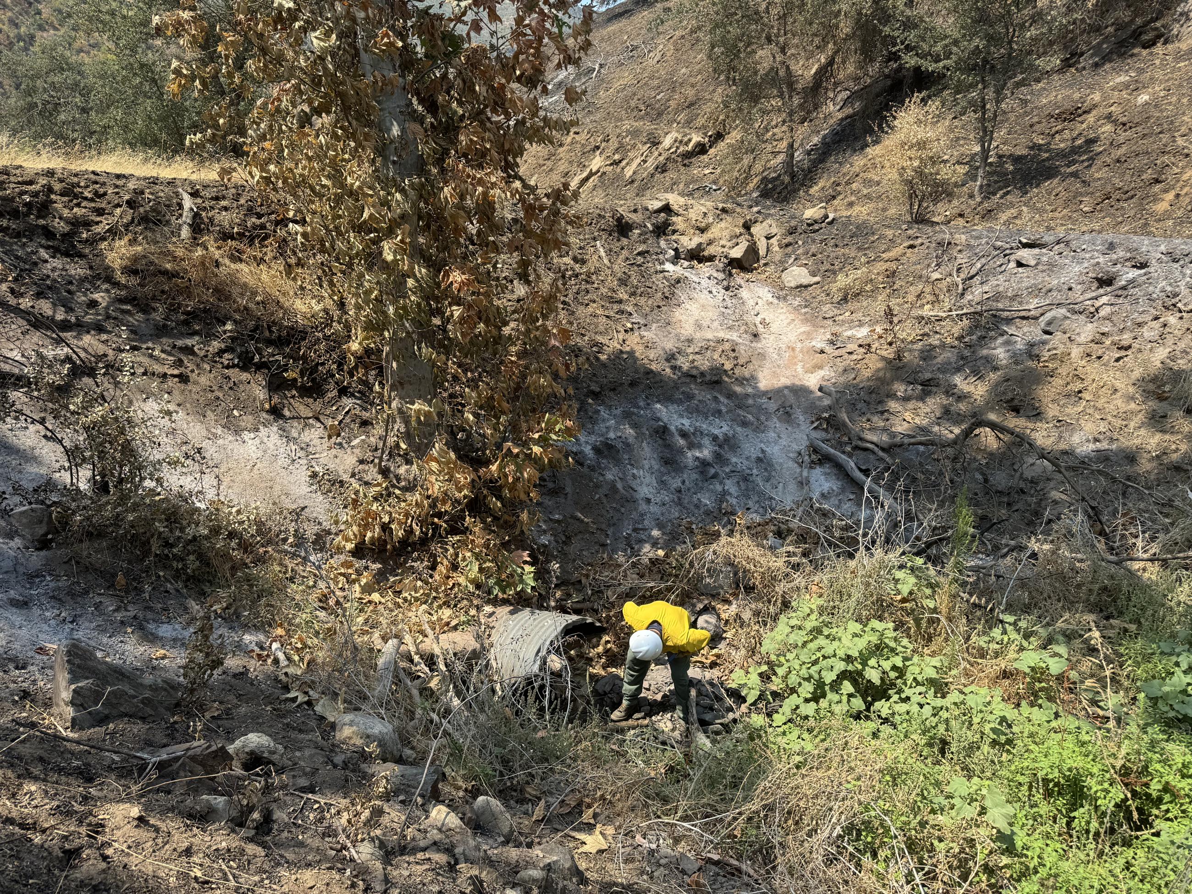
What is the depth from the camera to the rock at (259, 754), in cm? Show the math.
Edge pixels: (230, 754), (283, 748)
Physical span across the line of sight ~ 22.1 cm
Span in pixels = sqrt((283 - 230)**2 + (754 - 748)**2) = 53 px
Focal length ~ 730 px
Depth = focal length * physical span / span in pixels = 730 * 22.1 / 53 = 304.4 cm
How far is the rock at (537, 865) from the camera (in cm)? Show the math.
Edge pixels: (490, 857), (584, 874)
Physical span across the line of sight ~ 38.6 cm
Span in pixels = sqrt((584 - 490)**2 + (874 - 857)**2) = 96 px
Depth = focal length * physical span / span in pixels = 730 * 38.6 / 96 = 293.5 cm
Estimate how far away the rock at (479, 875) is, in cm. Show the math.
Edge pixels: (456, 880), (502, 880)
Physical span across the line of sight ~ 17.1 cm
Span in pixels = 502 - 456 = 46 px
Depth = focal length * physical span / span in pixels = 730 * 17.1 / 46 = 271.4 cm
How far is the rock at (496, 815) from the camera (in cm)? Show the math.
Edge pixels: (473, 806), (514, 828)
Physical span across the line of sight ~ 20.7 cm
Span in pixels = sqrt((514 - 473)**2 + (828 - 806)**2) = 47 px
Depth = focal length * physical span / span in pixels = 730 * 20.7 / 47 = 321.5 cm
